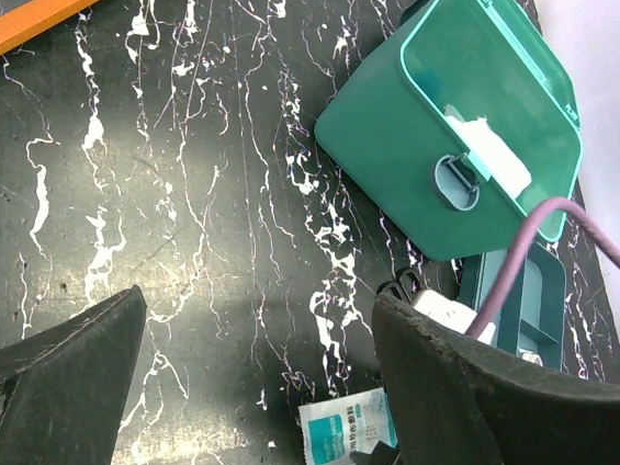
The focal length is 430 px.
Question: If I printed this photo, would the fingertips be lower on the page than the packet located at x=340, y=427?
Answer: no

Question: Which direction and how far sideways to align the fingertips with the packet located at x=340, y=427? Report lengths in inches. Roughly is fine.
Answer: right by 3

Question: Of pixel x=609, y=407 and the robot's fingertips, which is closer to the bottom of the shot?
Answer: pixel x=609, y=407

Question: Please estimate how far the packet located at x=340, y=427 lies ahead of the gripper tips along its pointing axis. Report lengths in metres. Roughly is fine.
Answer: 0.04

